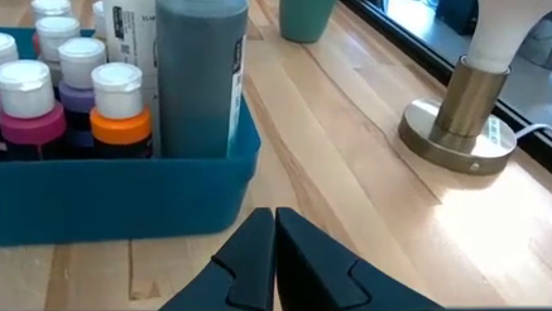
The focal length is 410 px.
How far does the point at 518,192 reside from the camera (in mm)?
352

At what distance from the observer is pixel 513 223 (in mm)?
320

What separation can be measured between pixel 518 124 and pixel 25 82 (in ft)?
1.391

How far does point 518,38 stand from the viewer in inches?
12.85

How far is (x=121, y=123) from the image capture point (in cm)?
21.6

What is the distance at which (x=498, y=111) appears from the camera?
1.443ft

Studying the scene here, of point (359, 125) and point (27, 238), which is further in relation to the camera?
point (359, 125)

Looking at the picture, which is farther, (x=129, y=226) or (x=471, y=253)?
(x=471, y=253)

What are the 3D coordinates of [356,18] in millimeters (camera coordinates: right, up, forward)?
(128, 221, 678)

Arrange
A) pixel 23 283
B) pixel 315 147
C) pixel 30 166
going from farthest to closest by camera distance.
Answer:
pixel 315 147 → pixel 23 283 → pixel 30 166

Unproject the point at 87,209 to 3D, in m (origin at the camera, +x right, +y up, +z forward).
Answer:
(-0.106, -0.030, 0.223)

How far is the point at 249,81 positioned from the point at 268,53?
0.275ft

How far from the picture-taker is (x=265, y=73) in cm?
46.7

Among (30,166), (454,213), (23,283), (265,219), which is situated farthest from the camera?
(454,213)

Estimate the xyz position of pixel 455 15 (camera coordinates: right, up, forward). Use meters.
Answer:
(1.532, 1.201, 3.671)

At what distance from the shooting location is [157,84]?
0.252m

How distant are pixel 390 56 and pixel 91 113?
0.440m

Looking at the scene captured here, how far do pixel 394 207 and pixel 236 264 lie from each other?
10.26 inches

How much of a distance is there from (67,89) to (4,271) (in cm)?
11.1

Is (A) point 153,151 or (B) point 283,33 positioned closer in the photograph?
(A) point 153,151

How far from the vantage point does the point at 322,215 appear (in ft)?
0.971

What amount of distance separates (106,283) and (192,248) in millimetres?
55

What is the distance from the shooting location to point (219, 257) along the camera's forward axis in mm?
75
